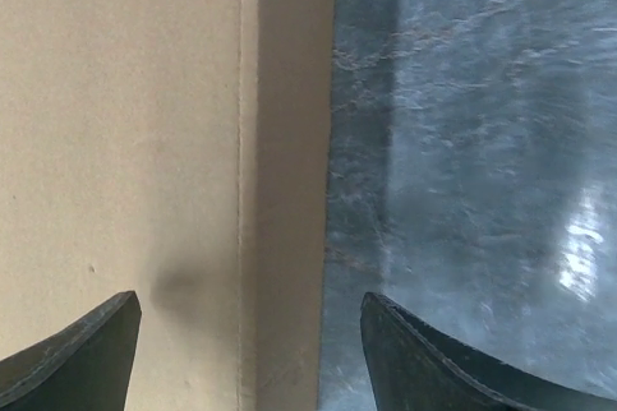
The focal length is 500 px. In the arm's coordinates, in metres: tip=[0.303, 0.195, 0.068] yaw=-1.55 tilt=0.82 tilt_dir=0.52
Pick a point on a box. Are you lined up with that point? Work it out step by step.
Box: at (88, 119)
Going straight down, the gripper lands at: (249, 304)
Error right in the image ≈ -0.052 m
Error up in the image ≈ 0.055 m
Image right, in the arm's axes = (cos(yaw), sin(yaw)) = (cos(-1.55), sin(-1.55)) = (0.021, -1.000)
Image up, in the arm's axes = (-sin(yaw), cos(yaw)) = (1.000, 0.021)
Move = error right × image right + error up × image up = -0.052 × (0.021, -1.000) + 0.055 × (1.000, 0.021) = (0.054, 0.053) m
Target = tip + move = (0.303, 0.195) + (0.054, 0.053) = (0.357, 0.248) m
Distance to move = √(0.054² + 0.053²) = 0.076 m
Lined up (within 0.02 m)? 0.076 ≥ 0.02, so no
